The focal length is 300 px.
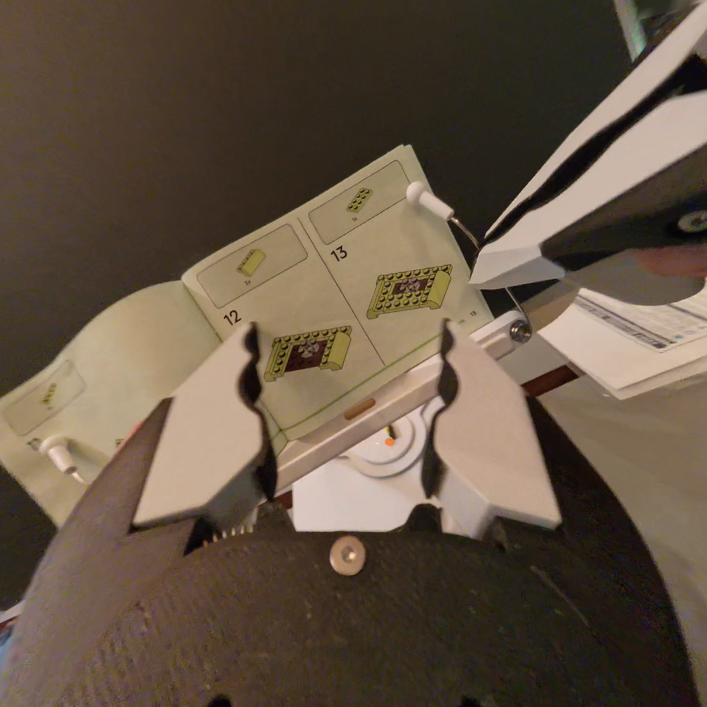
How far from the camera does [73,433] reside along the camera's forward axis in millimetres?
154

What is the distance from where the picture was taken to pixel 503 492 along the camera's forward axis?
0.064 m

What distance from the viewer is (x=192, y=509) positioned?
6.0 centimetres

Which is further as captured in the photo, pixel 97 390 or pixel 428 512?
pixel 97 390

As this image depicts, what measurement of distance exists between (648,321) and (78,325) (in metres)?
0.445

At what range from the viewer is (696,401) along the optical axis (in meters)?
0.221

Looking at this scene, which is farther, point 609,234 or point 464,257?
point 464,257

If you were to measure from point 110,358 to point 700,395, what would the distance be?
390 mm

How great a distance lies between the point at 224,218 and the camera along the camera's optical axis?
150mm

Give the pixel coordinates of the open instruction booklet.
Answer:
(325,306)

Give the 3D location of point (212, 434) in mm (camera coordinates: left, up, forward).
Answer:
(36, -21, 77)

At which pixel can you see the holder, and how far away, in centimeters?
(428, 200), 15.2 centimeters

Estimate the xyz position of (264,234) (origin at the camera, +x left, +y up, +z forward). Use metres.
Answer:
(0.046, 0.061, 0.152)

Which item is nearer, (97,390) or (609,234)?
(609,234)

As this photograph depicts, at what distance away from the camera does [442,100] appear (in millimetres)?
154

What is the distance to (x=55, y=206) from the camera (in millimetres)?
142

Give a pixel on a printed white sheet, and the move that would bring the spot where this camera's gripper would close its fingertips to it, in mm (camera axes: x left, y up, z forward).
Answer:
(631, 329), offset (-270, 9, 136)

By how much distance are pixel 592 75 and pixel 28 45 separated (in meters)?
0.274

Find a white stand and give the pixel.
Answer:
(382, 405)

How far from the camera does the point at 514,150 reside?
161 mm
